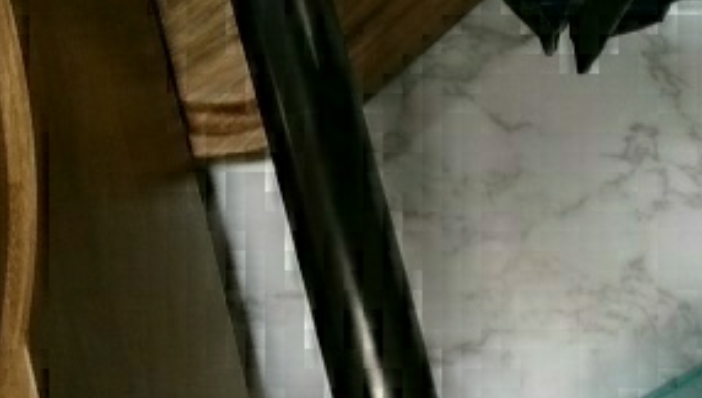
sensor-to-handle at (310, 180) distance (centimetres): 16
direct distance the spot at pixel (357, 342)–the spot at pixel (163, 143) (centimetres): 9
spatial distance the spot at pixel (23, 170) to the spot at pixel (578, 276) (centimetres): 15
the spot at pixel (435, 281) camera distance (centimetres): 23
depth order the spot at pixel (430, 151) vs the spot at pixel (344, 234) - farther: spot at pixel (430, 151)
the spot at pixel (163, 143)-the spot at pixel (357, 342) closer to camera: spot at pixel (357, 342)
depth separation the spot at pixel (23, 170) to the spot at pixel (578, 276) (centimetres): 7
